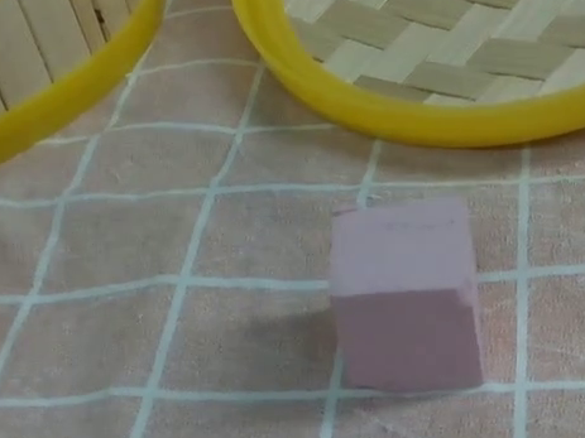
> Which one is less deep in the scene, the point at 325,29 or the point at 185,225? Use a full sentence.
Checking the point at 325,29 against the point at 185,225, the one with less depth is the point at 185,225.
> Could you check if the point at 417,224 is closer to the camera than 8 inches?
no
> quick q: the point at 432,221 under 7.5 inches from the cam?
no
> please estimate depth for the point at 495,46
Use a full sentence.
The distance between the camera and the point at 495,46 comes out to 14.8 inches.
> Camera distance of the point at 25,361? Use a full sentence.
The z-distance from the camera to the point at 25,361 is 12.6 inches.
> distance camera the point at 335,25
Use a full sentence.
The distance between the camera and the point at 335,25 comes out to 16.3 inches.
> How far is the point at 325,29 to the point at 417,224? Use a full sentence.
The distance of the point at 325,29 from the point at 417,224 is about 6.1 inches.
